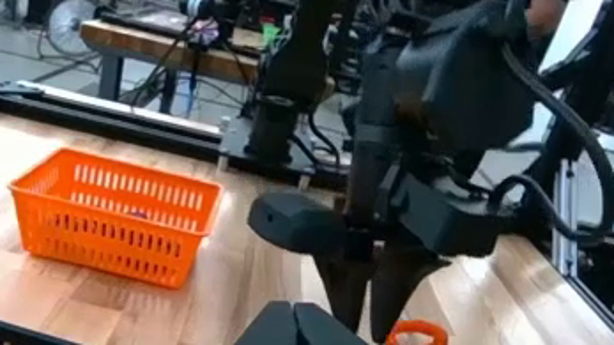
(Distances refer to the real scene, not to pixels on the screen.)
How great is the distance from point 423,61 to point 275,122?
1.396ft

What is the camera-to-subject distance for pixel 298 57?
2.278 feet

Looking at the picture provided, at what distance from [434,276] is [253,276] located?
0.207m

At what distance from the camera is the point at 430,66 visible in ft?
1.063

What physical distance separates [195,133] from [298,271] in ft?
1.127

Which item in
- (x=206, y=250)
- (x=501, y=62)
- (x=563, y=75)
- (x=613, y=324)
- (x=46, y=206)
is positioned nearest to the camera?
(x=501, y=62)

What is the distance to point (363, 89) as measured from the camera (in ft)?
1.325

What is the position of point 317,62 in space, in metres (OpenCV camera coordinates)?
(0.010, -0.127, 0.697)

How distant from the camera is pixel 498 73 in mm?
321

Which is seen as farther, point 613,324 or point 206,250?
point 613,324

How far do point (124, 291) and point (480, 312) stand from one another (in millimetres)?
329

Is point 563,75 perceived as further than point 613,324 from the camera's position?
Yes

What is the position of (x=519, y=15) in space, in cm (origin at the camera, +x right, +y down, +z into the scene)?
(10.9, -8.1, 32.1)

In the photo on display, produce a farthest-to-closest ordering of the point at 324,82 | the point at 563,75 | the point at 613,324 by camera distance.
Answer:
the point at 563,75
the point at 324,82
the point at 613,324

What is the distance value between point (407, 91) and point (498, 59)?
0.051m

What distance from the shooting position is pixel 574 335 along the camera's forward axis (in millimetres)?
553

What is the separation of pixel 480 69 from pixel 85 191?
13.98 inches

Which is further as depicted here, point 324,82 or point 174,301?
point 324,82

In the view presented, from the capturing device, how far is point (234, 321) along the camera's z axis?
0.416m

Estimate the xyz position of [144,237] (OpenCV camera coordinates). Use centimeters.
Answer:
(-12.1, 4.8, 41.2)

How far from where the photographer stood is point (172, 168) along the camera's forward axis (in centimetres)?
69.3

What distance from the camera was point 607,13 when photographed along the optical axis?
72.3cm

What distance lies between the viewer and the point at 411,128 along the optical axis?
389 millimetres
